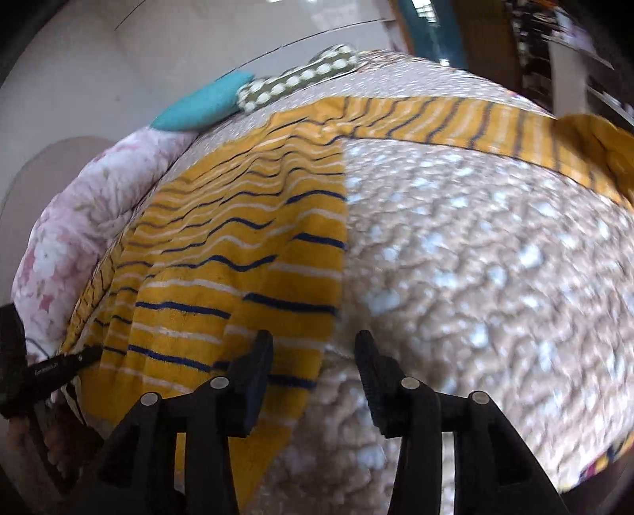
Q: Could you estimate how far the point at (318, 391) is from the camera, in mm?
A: around 110 millimetres
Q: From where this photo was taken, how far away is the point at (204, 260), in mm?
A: around 180 millimetres
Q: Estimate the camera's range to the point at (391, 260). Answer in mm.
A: around 135 millimetres
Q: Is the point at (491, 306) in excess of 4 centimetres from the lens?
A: yes
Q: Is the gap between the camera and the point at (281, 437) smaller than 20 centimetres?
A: yes
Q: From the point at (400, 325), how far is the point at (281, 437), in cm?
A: around 8.3 centimetres
